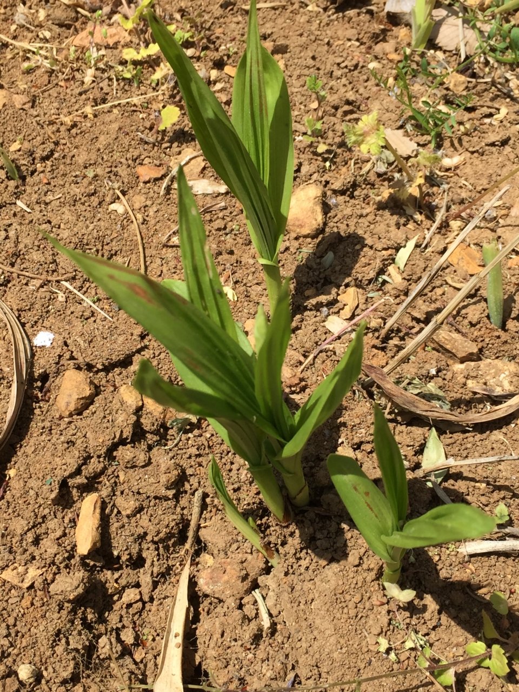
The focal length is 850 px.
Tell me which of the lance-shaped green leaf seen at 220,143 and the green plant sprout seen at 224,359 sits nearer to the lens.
the green plant sprout
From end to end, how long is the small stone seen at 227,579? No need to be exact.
about 1 inch
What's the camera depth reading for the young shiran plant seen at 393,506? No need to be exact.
about 14 inches
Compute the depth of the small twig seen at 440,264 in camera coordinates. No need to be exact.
about 18 inches
